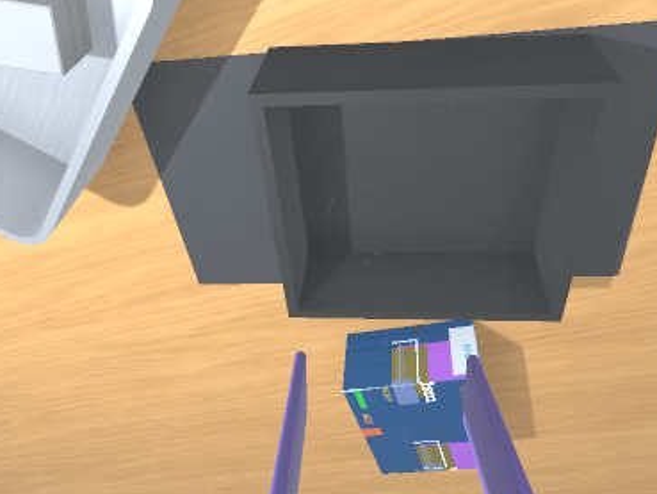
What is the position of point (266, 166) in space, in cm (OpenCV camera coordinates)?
(-3.8, -4.9, 34.0)

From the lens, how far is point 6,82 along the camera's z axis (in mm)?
393

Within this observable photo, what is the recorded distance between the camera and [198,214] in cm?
46.1

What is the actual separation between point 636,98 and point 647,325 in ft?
0.766

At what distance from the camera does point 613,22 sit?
330 mm

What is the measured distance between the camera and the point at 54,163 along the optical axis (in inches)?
16.92

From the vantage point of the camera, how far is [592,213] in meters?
0.424

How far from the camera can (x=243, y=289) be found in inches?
20.42

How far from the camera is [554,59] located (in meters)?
0.311

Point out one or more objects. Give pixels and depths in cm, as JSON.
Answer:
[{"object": "box", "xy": [412, 395], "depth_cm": 49.3}, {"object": "block", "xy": [22, 22], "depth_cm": 31.5}, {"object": "bin", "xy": [433, 173], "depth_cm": 41.0}]

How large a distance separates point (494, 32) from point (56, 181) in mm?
331

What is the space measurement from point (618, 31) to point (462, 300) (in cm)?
20.7

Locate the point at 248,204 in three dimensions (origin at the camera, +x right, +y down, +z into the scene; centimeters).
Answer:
(-6.5, -3.5, 44.9)

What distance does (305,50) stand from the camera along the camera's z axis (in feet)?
1.147
